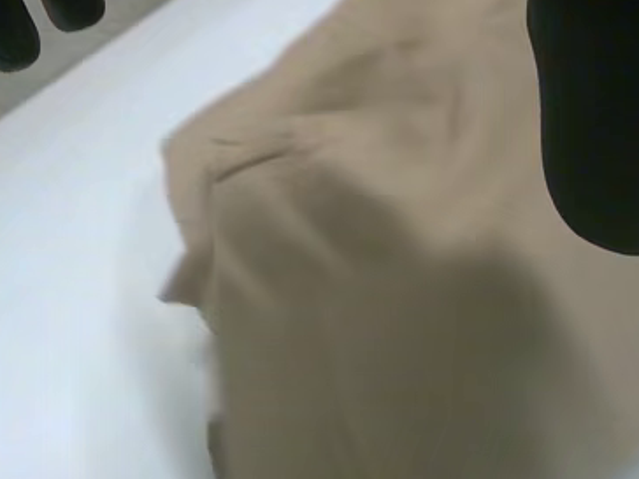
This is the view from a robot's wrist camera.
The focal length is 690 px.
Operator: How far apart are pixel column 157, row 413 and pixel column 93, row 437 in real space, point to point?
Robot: 3.1 centimetres
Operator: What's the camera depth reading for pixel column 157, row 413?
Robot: 29.0 centimetres
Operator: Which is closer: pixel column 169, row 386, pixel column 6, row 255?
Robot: pixel column 169, row 386
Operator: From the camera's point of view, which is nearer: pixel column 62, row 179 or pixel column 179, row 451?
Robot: pixel column 179, row 451
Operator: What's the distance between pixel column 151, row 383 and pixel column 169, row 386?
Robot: 1.1 centimetres
